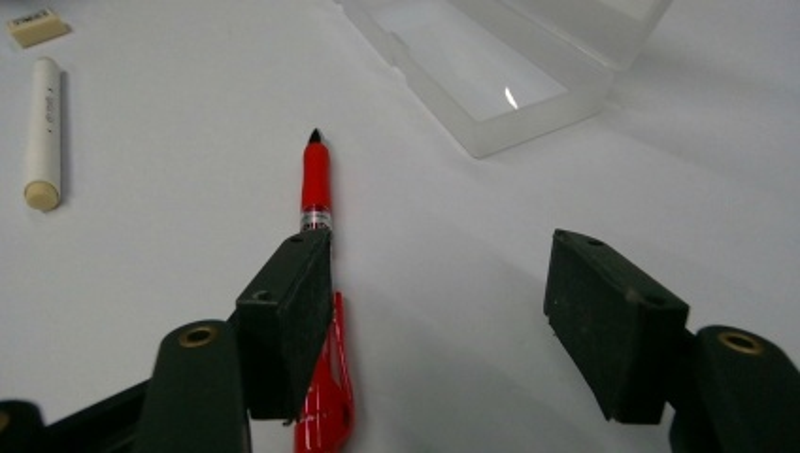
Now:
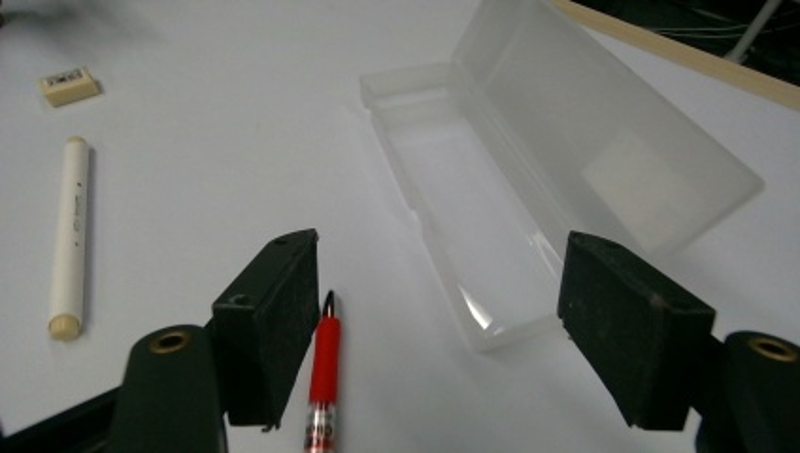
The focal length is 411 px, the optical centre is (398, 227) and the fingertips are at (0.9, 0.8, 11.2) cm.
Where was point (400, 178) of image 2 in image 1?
[377, 42]
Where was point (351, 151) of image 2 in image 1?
[326, 35]
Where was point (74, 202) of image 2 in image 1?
[46, 102]
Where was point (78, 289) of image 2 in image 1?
[54, 166]
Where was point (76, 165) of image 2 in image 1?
[45, 76]
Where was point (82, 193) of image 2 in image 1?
[54, 97]
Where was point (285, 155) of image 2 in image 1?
[259, 48]
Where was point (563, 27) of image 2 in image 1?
out of view
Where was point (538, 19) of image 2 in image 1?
out of view
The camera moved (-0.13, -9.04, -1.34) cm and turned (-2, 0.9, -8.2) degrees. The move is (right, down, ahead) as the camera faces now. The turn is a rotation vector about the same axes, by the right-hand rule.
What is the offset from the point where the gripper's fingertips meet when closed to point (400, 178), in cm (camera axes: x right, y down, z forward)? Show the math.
Match in image 1: (377, 42)
Lens distortion: small
With the camera's turn undone = (377, 42) rotated by (2, -0.9, 8.2) degrees = (398, 23)
Shift in y = 23 - 178 = -155 px
Pixels from centre = 23 - 227 = -204 px
Depth = (focal length × move down - pixels from centre × move ahead) / shift = (411 × (-9.04) - (-204) × (-1.34)) / (-155) = (-3715.44 - 273.36) / (-155) = -3988.8 / (-155) = 25.7 cm
Right of the camera = (x - centre x) × depth / focal length = (400 - 398) × 25.7 / 411 = 0.1 cm
Down from the camera = (y - centre y) × depth / focal length = (178 - 227) × 25.7 / 411 = -3.1 cm
Offset = (right, down, depth) - fingertips = (0.1, -3.1, 25.7) - (0.9, 0.8, 11.2) = (-0.8, -3.9, 14.5) cm
Between the fingers? no
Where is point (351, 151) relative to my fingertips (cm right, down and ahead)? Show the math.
Match in image 1: (326, 35)
Lens distortion: small
With the camera's turn undone = (326, 35) rotated by (2, -0.9, 8.2) degrees = (348, 8)
Shift in y = 8 - 151 = -143 px
Pixels from centre = 8 - 227 = -219 px
Depth = (focal length × move down - pixels from centre × move ahead) / shift = (411 × (-9.04) - (-219) × (-1.34)) / (-143) = (-3715.44 - 293.46) / (-143) = -4008.9 / (-143) = 28.0 cm
Right of the camera = (x - centre x) × depth / focal length = (351 - 398) × 28.0 / 411 = -3.2 cm
Down from the camera = (y - centre y) × depth / focal length = (151 - 227) × 28.0 / 411 = -5.2 cm
Offset = (right, down, depth) - fingertips = (-3.2, -5.2, 28.0) - (0.9, 0.8, 11.2) = (-4.1, -6.0, 16.8) cm
Between the fingers? no
